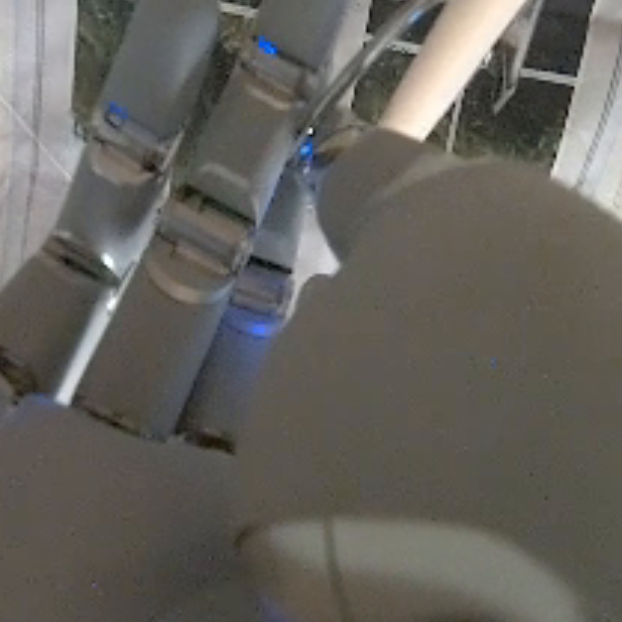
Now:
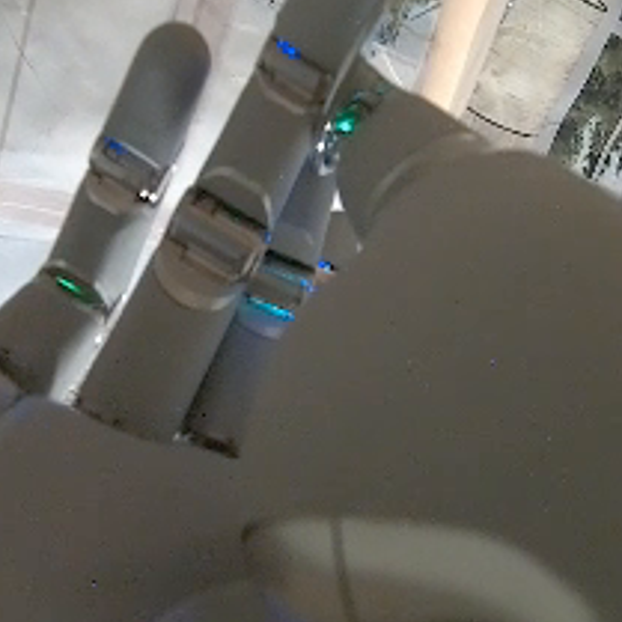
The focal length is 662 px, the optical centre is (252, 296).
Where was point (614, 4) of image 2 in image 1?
out of view
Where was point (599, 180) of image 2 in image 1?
out of view
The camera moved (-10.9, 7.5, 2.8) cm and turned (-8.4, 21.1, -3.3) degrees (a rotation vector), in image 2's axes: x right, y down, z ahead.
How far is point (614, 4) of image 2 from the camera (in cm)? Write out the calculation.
In image 1: out of view, so can't triangulate
Depth ~ 55.8 cm
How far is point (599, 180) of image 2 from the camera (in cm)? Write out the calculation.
In image 1: out of view, so can't triangulate
Depth ~ 67.0 cm
